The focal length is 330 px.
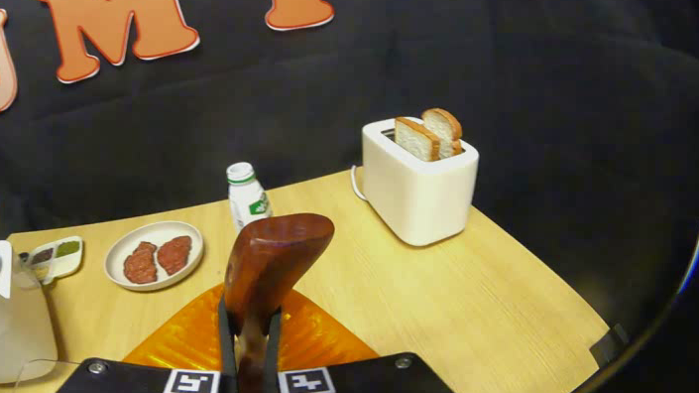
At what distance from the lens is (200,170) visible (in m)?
0.699

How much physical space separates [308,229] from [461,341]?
0.360 meters

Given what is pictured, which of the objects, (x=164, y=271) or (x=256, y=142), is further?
(x=256, y=142)

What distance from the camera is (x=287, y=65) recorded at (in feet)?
2.063

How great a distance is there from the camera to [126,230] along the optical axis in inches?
22.97

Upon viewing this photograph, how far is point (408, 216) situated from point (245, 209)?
23.9 cm

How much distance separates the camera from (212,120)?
2.102 feet

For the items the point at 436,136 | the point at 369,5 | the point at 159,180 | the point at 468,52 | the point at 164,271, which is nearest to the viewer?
the point at 436,136

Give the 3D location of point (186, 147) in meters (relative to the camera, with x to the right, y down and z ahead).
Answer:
(-0.376, -0.125, 0.654)

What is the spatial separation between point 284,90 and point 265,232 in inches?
25.70

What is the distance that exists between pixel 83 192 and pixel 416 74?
0.956 m

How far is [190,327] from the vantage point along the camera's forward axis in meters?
0.095

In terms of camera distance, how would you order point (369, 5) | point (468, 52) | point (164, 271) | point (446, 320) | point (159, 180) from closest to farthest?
point (446, 320)
point (164, 271)
point (369, 5)
point (159, 180)
point (468, 52)

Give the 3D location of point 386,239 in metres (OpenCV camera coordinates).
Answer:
(0.065, 0.083, 0.533)

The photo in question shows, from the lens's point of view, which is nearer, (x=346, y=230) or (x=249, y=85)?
(x=346, y=230)

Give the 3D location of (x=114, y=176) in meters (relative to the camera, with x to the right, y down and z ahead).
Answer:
(-0.577, -0.037, 0.625)

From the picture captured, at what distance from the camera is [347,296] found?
1.420ft

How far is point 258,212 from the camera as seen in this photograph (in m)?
0.432

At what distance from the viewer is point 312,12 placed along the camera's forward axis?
0.578 metres

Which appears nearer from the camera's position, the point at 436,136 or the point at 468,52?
the point at 436,136

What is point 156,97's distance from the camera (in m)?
0.561

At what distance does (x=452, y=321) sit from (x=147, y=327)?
421 mm

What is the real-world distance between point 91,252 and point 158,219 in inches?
7.25
